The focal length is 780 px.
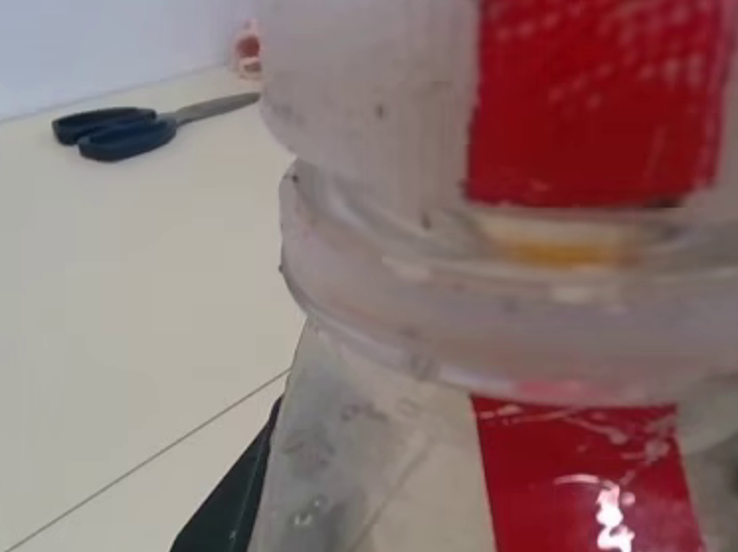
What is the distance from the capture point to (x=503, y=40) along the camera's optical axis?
0.055m

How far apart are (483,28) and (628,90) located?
0.037 ft

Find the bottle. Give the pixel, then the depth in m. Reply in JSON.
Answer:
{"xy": [606, 481], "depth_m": 0.058}

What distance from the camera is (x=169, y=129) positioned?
0.628 metres

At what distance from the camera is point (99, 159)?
59.2cm

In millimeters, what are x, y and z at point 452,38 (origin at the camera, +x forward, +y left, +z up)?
(57, -6, 17)

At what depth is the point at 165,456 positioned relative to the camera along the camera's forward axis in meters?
0.325

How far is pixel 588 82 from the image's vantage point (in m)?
0.054

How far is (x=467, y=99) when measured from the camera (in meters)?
0.058

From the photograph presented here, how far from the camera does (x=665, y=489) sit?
0.058 m

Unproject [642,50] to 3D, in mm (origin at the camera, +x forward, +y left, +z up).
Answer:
(53, -19, 16)

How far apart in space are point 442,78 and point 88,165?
57.3 cm

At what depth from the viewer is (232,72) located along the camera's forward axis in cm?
79.3
